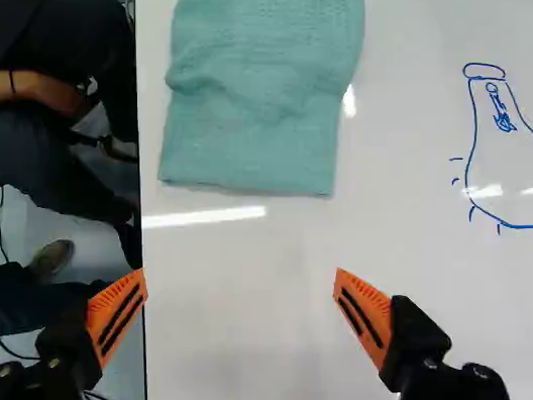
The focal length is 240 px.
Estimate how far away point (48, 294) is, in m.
0.681
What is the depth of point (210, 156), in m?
0.214
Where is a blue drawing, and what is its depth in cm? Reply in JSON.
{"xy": [502, 121], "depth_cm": 22.3}
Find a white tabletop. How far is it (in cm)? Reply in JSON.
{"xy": [237, 375], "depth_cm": 19.3}
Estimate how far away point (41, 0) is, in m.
0.463
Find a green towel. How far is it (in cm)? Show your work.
Pixel: (257, 91)
Edge pixels: (167, 72), (345, 91)
Apparent span = sqrt((345 - 167)^2 + (91 - 72)^2) = 179 px
Physical span ≈ 16.8 cm
Distance from the camera = focal length * physical span / apparent span = 240 * 16.8 / 179 = 22.5 cm
